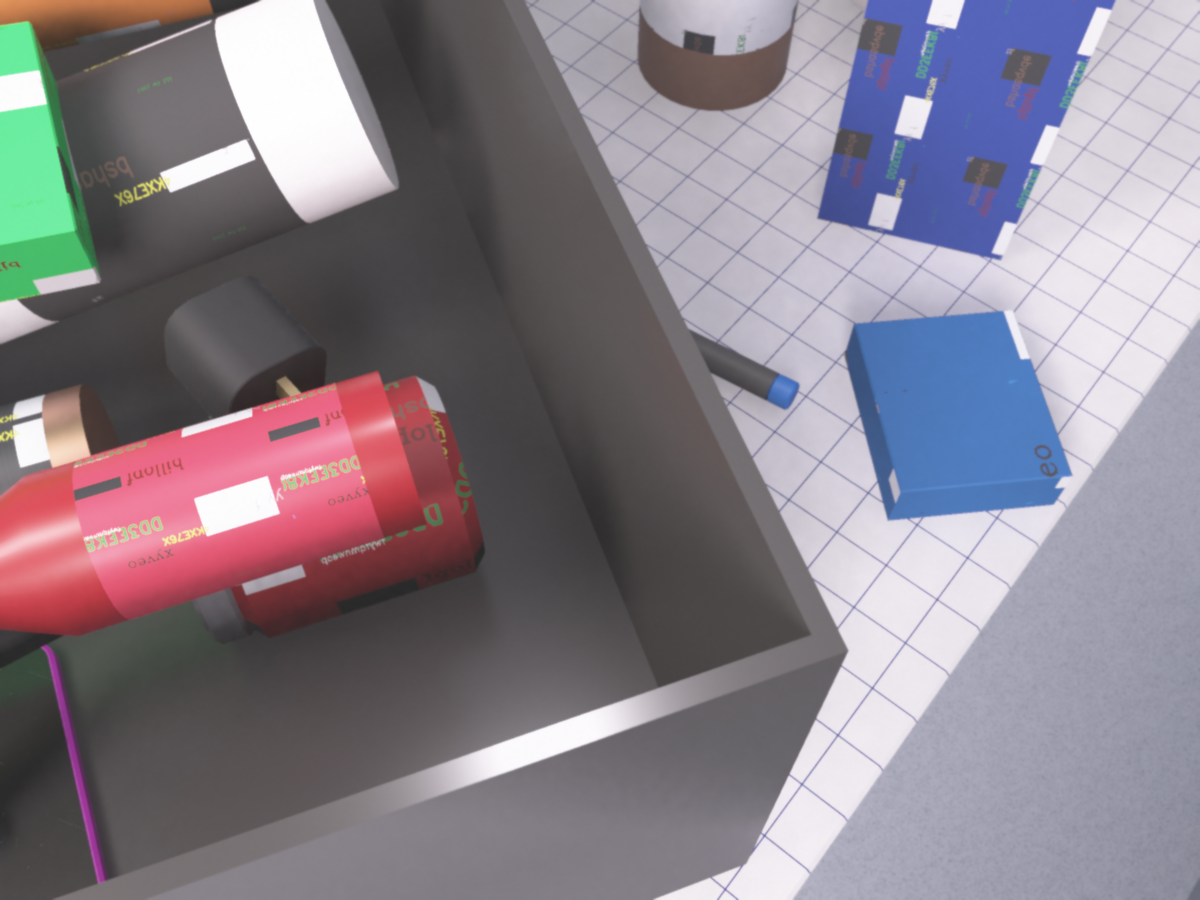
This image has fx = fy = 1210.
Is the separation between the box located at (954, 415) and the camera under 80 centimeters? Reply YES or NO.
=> YES
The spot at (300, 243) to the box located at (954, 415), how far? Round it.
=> 34 centimeters
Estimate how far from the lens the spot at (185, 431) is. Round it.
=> 40 centimeters
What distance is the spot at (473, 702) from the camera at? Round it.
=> 50 centimeters
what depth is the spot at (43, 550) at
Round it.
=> 38 centimeters
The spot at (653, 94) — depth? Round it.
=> 70 centimeters
